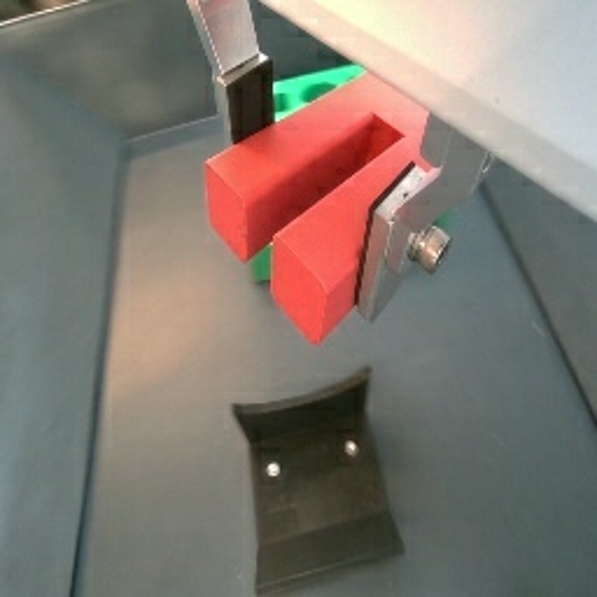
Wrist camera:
What's the depth of the surface at (518,290) in this frame, in centimeters? Reply in plain English.
=> From the lens, the surface at (518,290) is about 40.6 centimeters away.
Estimate the camera's range to the surface at (322,124). Measure in centimeters. Reply in plain English.
=> The surface at (322,124) is at a depth of 15.6 centimeters.
From this vantage point, how far off is the surface at (94,117), in centimeters? Reply in plain English.
=> Seen from the camera, the surface at (94,117) lies at a depth of 56.3 centimeters.
How far would I have to move to get from the surface at (518,290) to the surface at (322,124) in a straight line, in centimeters? Reply in plain English.
=> Going straight from the surface at (518,290) to the surface at (322,124) covers 35.1 centimeters.
distance the surface at (264,213) and the surface at (101,92)
Measure in centimeters. Reply in plain English.
=> The surface at (264,213) and the surface at (101,92) sit about 54.0 centimeters from each other.
